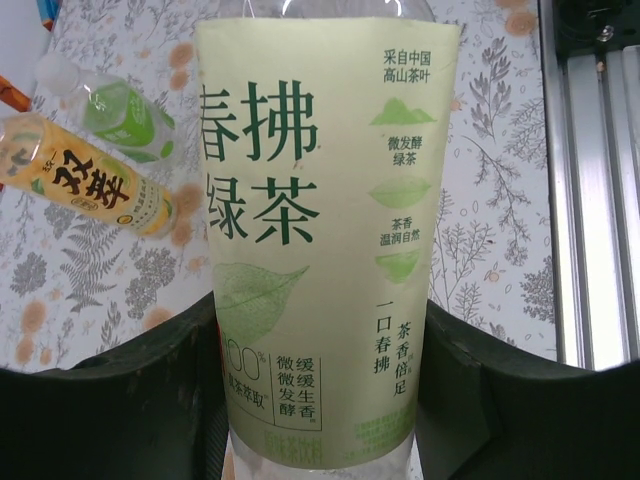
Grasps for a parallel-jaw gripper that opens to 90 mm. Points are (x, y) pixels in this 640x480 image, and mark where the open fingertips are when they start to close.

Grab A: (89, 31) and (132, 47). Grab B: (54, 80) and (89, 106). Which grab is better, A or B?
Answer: B

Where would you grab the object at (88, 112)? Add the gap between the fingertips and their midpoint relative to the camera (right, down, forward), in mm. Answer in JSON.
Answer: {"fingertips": [[61, 113], [84, 61]], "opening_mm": 56, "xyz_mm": [-230, -145, 366]}

